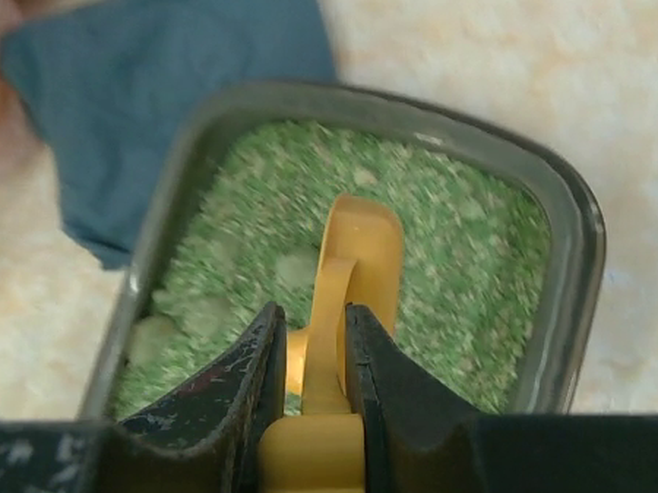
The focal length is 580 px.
nearest to cam (the point at 394,174|the point at 445,410): the point at 445,410
range to the point at 562,66: 380 millimetres
further back: the point at 239,288 or the point at 303,92: the point at 239,288
the point at 18,84 distance from the point at 303,92: 237 millimetres
